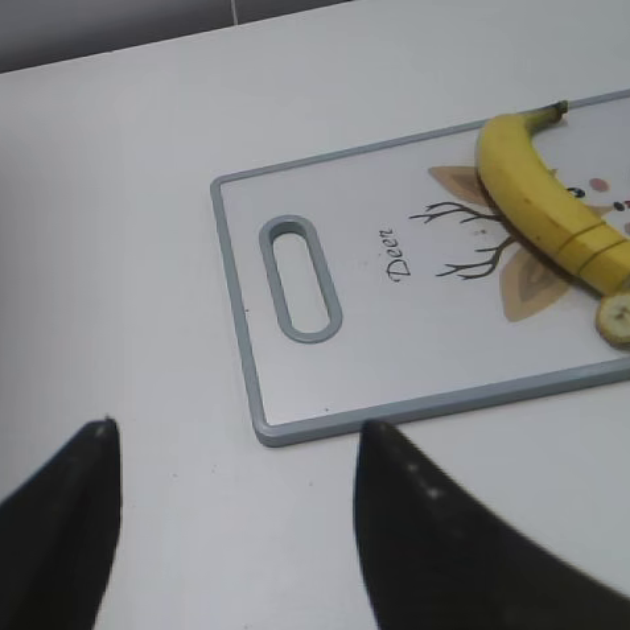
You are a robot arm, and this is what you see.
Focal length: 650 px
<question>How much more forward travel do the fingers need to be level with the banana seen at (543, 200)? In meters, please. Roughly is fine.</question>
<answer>0.28 m</answer>
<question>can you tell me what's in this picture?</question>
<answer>a partly sliced banana lies on a white cutting board with a deer drawing and a grey edge, on a white surface, with two dark gripper fingers at the bottom.</answer>
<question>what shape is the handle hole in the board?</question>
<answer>it's a long oval with rounded ends.</answer>
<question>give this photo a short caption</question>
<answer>sliced banana on a deer-print board</answer>
